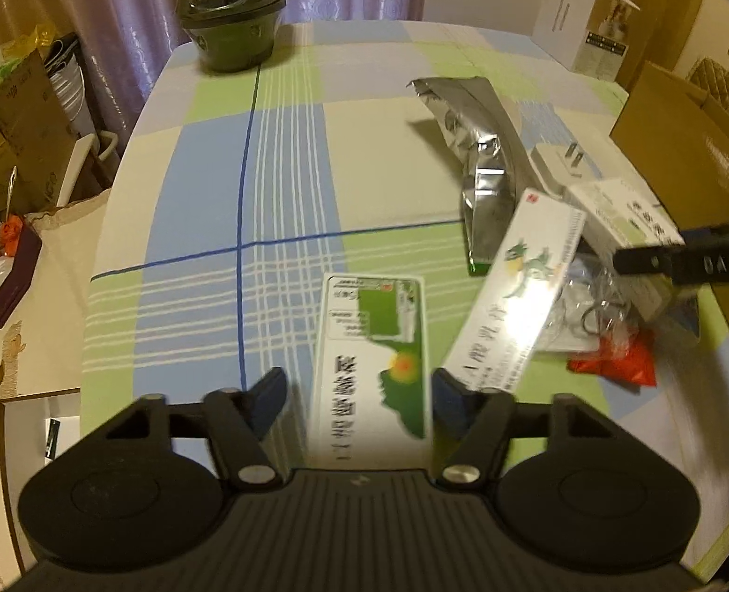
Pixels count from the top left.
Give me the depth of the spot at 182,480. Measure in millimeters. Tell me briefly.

Roughly 54 millimeters.

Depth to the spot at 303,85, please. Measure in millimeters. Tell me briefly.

It's 329 millimeters away.

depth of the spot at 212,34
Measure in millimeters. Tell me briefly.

279 millimeters from the camera.

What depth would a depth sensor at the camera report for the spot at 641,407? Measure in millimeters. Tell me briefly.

183 millimeters or so.

